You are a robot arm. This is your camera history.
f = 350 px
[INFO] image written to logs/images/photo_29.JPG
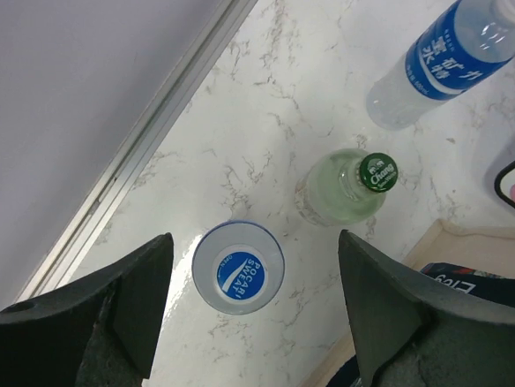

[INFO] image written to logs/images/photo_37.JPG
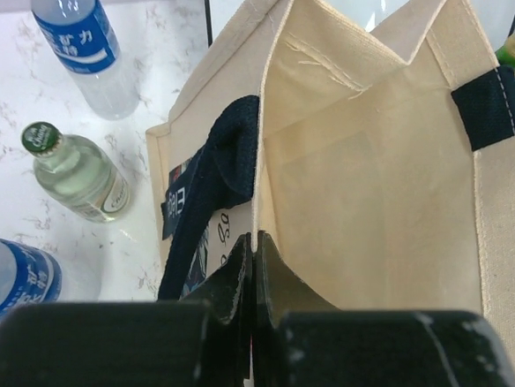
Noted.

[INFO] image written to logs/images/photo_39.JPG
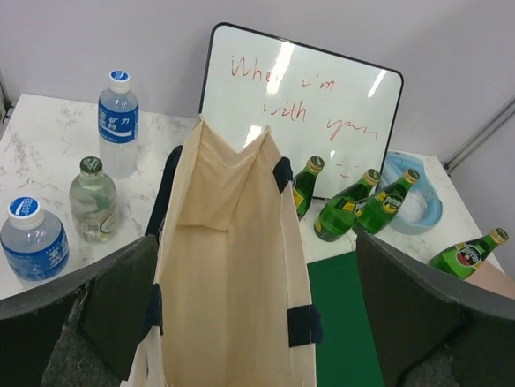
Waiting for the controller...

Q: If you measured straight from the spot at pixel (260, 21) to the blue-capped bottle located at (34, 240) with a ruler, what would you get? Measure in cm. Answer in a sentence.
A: It comes to 53.6 cm.
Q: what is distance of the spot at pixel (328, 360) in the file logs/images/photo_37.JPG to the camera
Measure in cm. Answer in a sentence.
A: Its depth is about 3.1 cm.
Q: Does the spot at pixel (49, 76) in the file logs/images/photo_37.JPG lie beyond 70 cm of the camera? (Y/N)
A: N
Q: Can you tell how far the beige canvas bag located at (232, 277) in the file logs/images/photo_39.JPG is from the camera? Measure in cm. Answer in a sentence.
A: The camera is 57.2 cm from the beige canvas bag located at (232, 277) in the file logs/images/photo_39.JPG.
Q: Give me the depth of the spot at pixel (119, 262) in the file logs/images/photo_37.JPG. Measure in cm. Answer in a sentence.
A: The spot at pixel (119, 262) in the file logs/images/photo_37.JPG sits about 40.6 cm away.
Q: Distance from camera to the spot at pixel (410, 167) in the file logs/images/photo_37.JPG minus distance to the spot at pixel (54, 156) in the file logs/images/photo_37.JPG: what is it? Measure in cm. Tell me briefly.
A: Roughly -4.4 cm.
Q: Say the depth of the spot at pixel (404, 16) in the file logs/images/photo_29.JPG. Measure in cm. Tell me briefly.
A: About 43.4 cm.
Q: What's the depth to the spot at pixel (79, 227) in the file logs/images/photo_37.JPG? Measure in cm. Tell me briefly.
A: Roughly 41.6 cm from the viewpoint.
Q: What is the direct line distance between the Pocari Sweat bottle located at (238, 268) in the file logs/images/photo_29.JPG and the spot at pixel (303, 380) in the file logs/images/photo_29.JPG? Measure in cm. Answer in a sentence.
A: They're about 26.1 cm apart.
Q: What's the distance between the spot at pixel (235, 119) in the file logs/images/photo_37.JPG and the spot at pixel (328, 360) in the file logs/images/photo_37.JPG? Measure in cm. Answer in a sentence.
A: It comes to 11.5 cm.
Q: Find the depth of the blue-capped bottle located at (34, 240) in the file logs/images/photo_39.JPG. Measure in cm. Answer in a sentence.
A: The depth is 36.9 cm.
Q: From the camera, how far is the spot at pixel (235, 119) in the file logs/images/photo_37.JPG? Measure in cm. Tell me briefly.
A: Close to 13.6 cm.
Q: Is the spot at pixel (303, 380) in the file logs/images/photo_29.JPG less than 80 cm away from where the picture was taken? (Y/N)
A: Y
